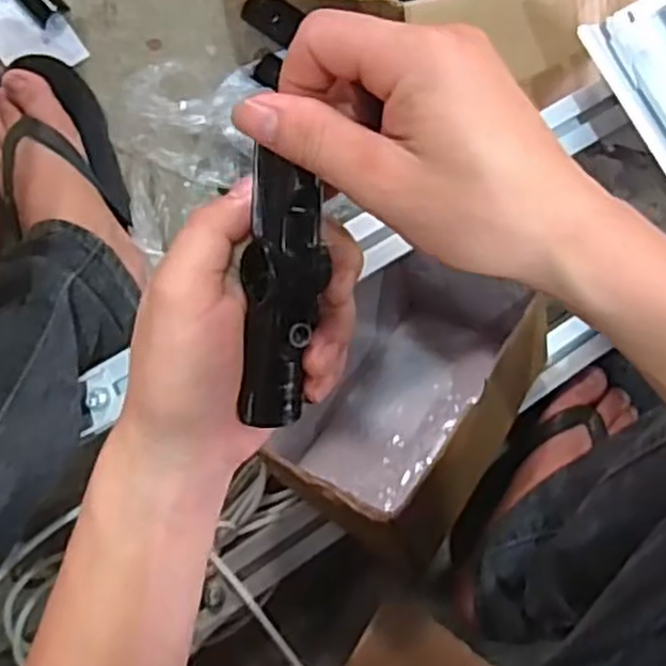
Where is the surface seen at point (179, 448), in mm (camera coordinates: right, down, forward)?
(-58, 42, 310)

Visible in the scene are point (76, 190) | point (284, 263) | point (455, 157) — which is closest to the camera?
point (455, 157)

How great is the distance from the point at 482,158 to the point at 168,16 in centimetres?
55.8

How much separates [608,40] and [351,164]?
13.65 inches

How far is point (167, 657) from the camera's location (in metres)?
0.33

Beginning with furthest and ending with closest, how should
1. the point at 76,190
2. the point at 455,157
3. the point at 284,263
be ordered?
the point at 76,190, the point at 284,263, the point at 455,157

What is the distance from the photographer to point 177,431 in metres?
0.30

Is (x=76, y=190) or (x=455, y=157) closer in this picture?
(x=455, y=157)

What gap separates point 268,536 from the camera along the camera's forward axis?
65.1cm

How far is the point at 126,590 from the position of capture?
12.45 inches

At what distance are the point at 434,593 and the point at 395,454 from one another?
0.16 m

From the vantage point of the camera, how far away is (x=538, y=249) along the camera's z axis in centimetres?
24.7

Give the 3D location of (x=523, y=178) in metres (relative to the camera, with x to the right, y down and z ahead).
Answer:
(0.062, -0.050, 0.242)

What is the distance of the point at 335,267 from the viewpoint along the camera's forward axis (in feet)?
1.05

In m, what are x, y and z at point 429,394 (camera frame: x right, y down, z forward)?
(0.079, 0.045, 0.626)

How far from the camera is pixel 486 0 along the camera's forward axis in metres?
0.57

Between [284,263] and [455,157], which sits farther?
[284,263]

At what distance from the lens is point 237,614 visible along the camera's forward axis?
25.44 inches

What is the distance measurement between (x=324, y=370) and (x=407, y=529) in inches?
8.45

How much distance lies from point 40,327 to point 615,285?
1.261 ft

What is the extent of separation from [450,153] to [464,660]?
1.456 ft

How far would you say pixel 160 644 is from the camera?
0.33 meters
